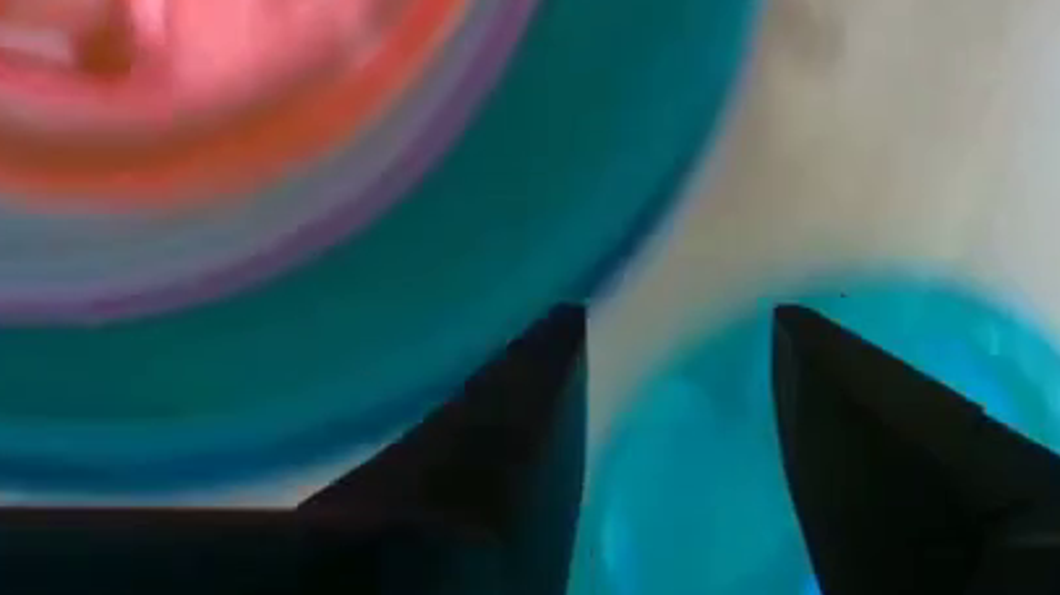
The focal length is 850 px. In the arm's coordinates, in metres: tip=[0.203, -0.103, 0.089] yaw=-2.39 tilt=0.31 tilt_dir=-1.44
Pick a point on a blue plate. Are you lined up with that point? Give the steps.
Blue plate: at (690, 570)
Going straight down, the gripper lands at: (567, 233)
Offset right in the image ≈ 0.031 m
Offset up in the image ≈ -0.090 m
Image right, in the arm's axes = (cos(yaw), sin(yaw)) = (cos(-2.39), sin(-2.39)) = (-0.731, -0.683)
Image up, in the arm's axes = (-sin(yaw), cos(yaw)) = (0.683, -0.731)
Move = offset right · image right + offset up · image up = 0.031 · (-0.731, -0.683) + (-0.090) · (0.683, -0.731) = (-0.084, 0.045) m
New position = tip + move = (0.203, -0.103) + (-0.084, 0.045) = (0.119, -0.058) m
Length of the move = √((-0.084)² + 0.045²) = 0.095 m
Lined up (within 0.02 m)? 0.095 ≥ 0.02, so no
